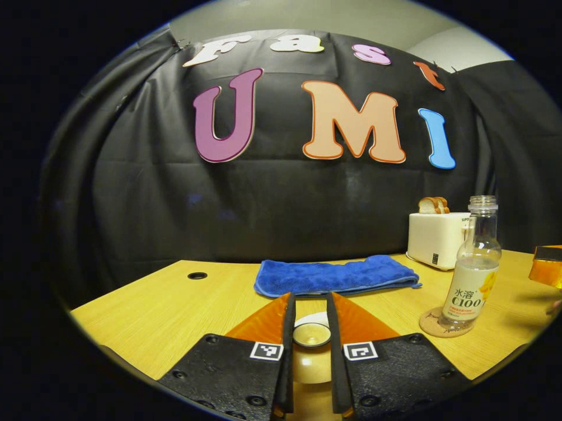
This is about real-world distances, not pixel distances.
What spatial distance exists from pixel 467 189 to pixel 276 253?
2.581 feet

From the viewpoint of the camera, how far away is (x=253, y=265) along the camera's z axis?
522 mm

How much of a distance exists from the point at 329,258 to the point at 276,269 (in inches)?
8.35

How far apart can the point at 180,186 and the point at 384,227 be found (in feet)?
2.133

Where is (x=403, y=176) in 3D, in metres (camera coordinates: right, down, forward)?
(0.378, -0.127, 0.485)

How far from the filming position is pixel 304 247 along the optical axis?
1.724 feet

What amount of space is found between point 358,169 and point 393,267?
324 millimetres

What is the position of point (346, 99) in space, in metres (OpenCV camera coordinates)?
(0.190, -0.411, 0.475)

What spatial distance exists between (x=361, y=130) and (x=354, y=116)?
2.30 inches

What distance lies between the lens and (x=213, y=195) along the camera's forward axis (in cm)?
52.7

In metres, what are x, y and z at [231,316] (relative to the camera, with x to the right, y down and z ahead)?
(-0.085, 0.185, 0.244)

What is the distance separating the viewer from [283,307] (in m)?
0.122

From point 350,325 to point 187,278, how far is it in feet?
1.447

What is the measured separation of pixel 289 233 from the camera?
524 millimetres

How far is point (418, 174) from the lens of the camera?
48.0 cm

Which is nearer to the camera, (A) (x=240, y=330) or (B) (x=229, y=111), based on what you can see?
(A) (x=240, y=330)

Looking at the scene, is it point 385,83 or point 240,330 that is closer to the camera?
point 240,330

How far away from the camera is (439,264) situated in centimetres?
30.5

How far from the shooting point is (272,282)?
1.065ft

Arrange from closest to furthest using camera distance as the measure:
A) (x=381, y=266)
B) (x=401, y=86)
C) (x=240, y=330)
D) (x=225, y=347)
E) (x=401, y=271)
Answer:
(x=225, y=347), (x=240, y=330), (x=401, y=271), (x=381, y=266), (x=401, y=86)

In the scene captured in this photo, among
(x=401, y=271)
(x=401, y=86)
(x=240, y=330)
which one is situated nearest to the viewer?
(x=240, y=330)

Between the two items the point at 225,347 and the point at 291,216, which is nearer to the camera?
the point at 225,347

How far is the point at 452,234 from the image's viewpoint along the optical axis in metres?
0.286
